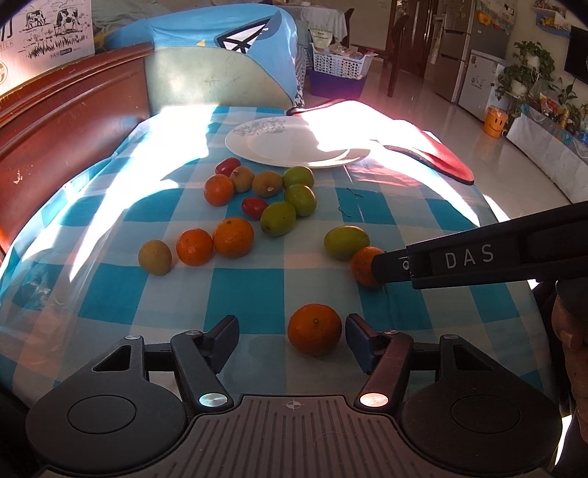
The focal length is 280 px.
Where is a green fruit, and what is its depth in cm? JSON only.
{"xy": [344, 241], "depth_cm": 21.0}
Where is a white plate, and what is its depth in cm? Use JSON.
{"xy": [284, 141], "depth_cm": 37.2}
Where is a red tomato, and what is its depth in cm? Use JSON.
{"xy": [252, 206], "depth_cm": 24.4}
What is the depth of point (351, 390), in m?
0.151
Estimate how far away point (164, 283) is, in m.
0.196
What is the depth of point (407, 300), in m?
0.201
